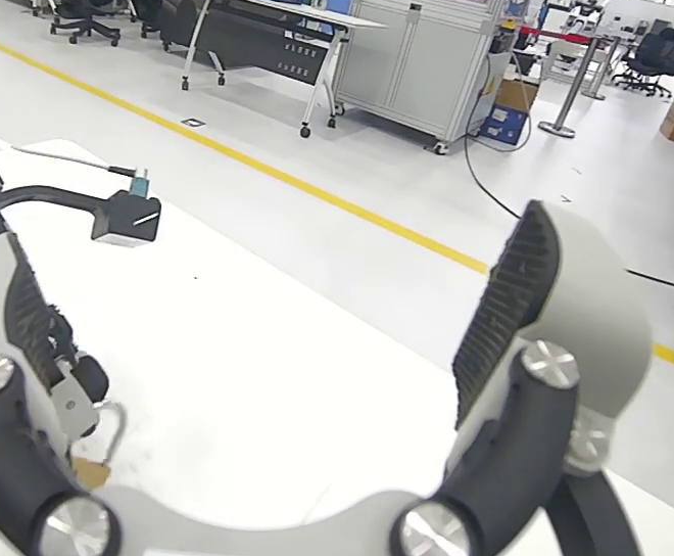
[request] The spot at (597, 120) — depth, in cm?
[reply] 457.0 cm.
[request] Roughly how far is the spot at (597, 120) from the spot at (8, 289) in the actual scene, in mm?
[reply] 5247 mm.
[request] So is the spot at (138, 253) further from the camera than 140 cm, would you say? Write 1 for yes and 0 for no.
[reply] 0
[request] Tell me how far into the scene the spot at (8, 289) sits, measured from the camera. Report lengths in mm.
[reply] 91 mm.
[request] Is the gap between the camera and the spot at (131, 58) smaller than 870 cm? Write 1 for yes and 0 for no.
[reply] 1
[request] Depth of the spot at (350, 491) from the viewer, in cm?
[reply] 40.1 cm.
